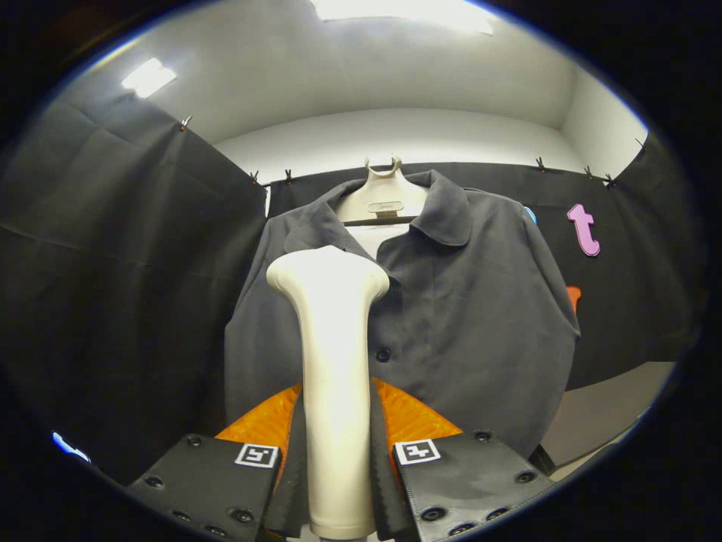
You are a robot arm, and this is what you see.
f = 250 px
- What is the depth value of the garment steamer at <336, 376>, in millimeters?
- 111 millimeters
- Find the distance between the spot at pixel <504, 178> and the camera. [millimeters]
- 1028 millimeters
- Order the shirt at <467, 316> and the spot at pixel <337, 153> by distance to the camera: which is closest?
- The shirt at <467, 316>
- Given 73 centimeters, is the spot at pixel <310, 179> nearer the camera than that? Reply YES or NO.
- NO
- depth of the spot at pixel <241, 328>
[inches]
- 10.9 inches
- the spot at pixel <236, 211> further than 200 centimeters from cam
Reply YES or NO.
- NO
